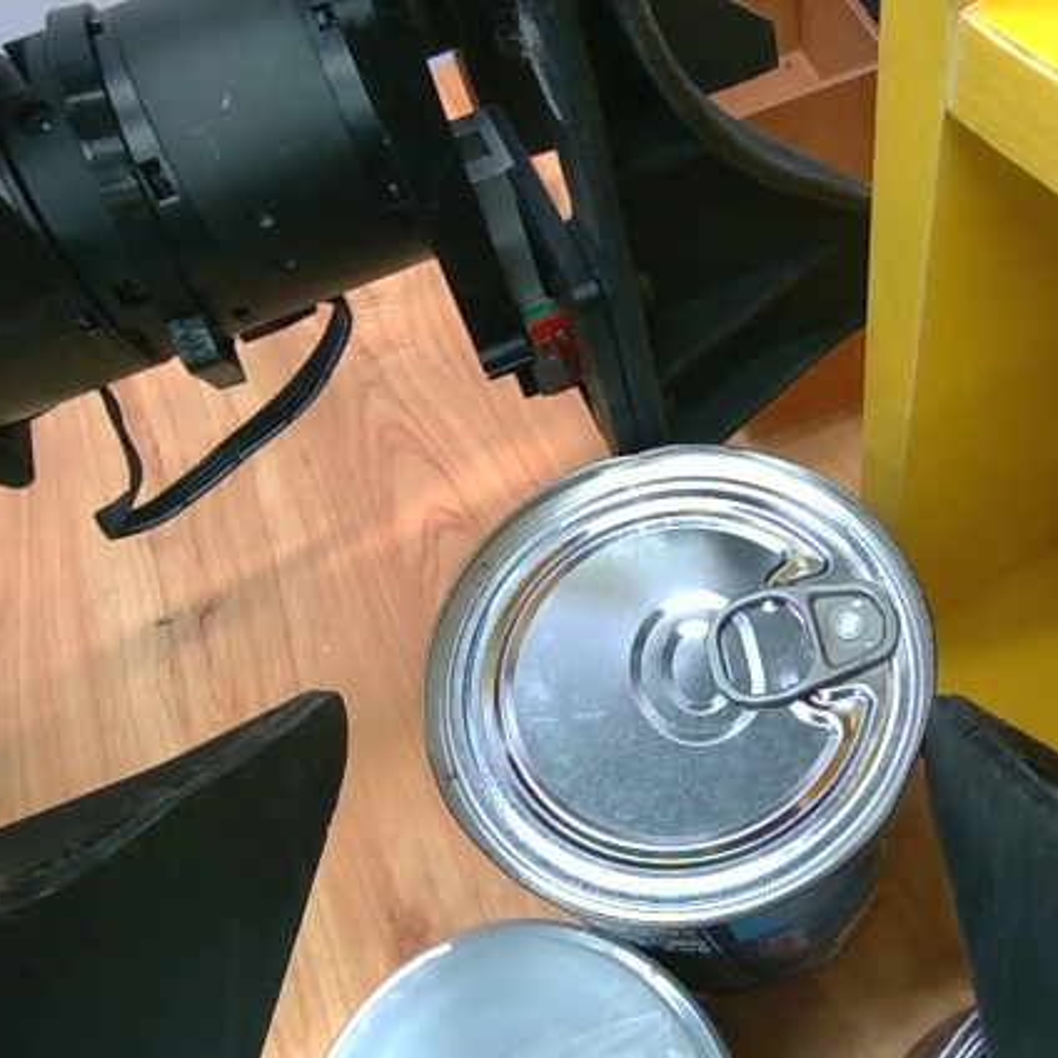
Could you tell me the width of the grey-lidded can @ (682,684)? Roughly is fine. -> 74 millimetres
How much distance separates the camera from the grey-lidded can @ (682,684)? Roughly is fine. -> 145 millimetres
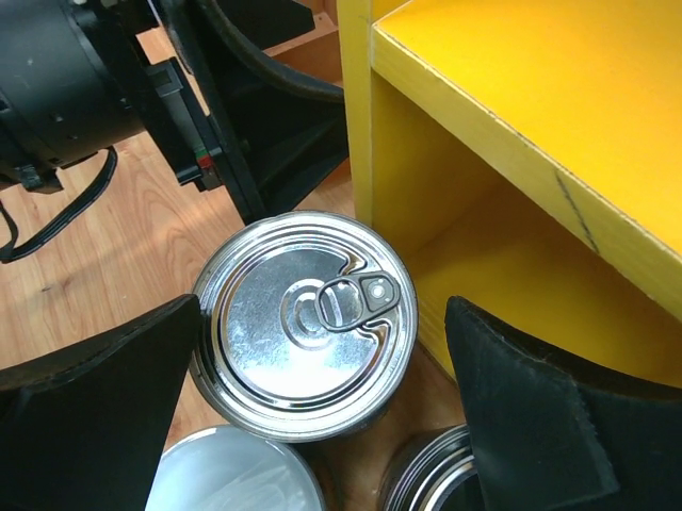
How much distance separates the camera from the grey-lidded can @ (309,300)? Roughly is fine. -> 142 millimetres
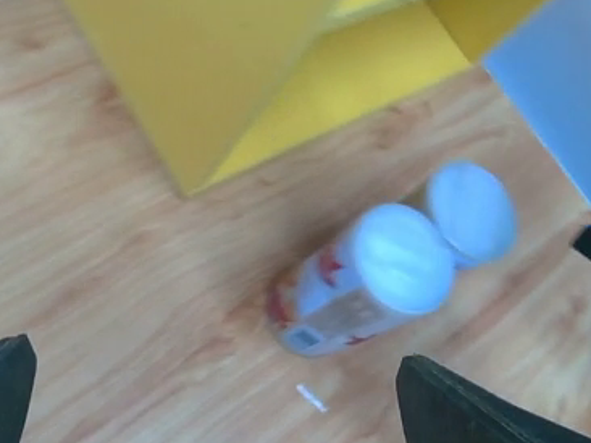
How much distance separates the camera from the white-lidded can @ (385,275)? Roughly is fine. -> 342 millimetres
